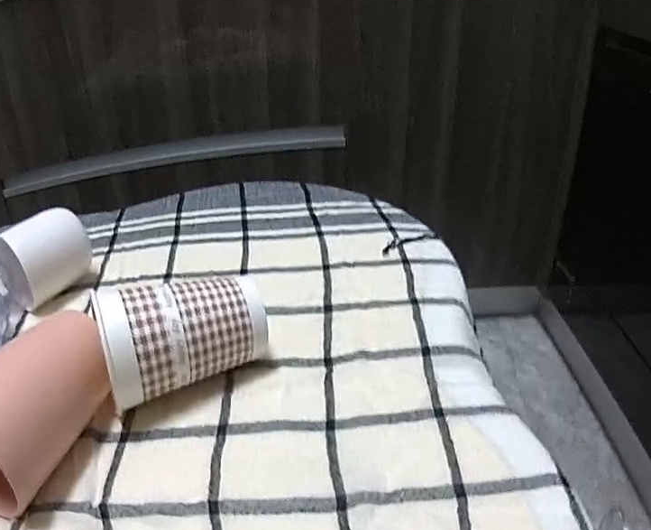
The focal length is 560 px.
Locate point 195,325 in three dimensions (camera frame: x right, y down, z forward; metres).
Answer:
(-0.069, 0.030, 0.290)

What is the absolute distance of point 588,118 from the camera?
0.853m

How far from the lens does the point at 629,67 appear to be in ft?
2.343

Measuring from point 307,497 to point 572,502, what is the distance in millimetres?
132

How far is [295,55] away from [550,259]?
61.0 cm

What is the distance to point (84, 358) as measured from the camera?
10.84 inches

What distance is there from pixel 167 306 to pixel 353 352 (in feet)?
0.390

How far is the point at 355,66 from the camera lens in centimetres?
84.6

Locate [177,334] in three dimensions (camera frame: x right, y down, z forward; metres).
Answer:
(-0.078, 0.034, 0.284)

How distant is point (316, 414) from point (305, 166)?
678mm

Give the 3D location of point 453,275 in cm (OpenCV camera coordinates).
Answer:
(9.5, 0.6, 41.3)

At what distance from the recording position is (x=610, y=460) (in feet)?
2.620

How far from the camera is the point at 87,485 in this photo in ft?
0.840

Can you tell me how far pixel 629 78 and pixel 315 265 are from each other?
0.618 meters

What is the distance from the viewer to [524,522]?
0.227m

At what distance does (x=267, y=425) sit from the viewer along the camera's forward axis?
28.9 centimetres

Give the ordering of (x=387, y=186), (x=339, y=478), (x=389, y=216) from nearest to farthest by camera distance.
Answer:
(x=339, y=478), (x=389, y=216), (x=387, y=186)

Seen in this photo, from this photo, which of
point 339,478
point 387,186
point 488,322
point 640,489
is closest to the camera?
point 339,478

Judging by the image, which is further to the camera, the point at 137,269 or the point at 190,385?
the point at 137,269

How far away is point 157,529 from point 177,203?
370 millimetres

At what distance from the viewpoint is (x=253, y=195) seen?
1.785 ft

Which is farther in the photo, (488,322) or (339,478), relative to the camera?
(488,322)
